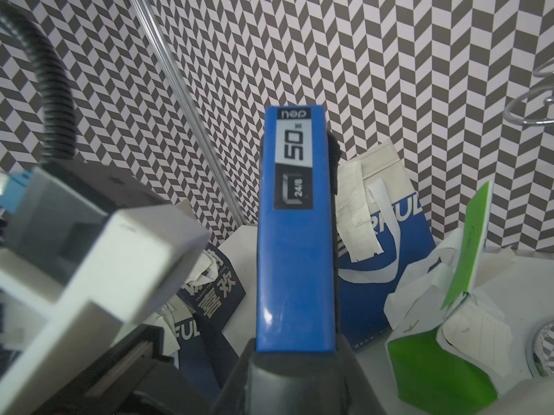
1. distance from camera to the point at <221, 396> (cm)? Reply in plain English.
The camera is separated from the point at <221, 396> by 6.2 cm.
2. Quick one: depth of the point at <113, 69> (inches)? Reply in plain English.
In this image, the depth of the point at <113, 69> is roughly 22.7 in.
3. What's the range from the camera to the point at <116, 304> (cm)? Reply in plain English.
The distance from the camera to the point at <116, 304> is 6.4 cm.
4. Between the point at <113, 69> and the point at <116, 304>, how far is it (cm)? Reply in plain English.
Straight-line distance, the point at <116, 304> to the point at <113, 69>: 70.9 cm.
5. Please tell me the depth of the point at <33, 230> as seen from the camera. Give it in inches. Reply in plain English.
The point at <33, 230> sits 2.6 in from the camera.
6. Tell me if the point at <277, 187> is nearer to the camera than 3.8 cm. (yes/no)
No
